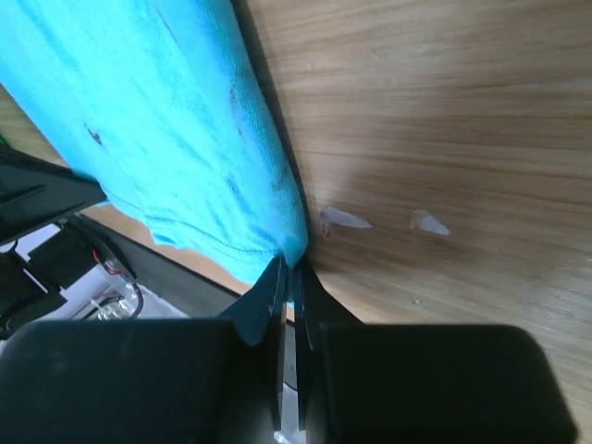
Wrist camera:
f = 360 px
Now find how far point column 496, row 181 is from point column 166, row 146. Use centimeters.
Roughly 11.8 cm.
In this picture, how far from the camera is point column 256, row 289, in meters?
About 0.104 m.
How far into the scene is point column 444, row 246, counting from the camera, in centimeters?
Its depth is about 9.2 cm.
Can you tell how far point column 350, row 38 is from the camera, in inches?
Maybe 2.8 in.
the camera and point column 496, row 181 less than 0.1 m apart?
yes
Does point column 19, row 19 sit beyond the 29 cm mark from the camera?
no
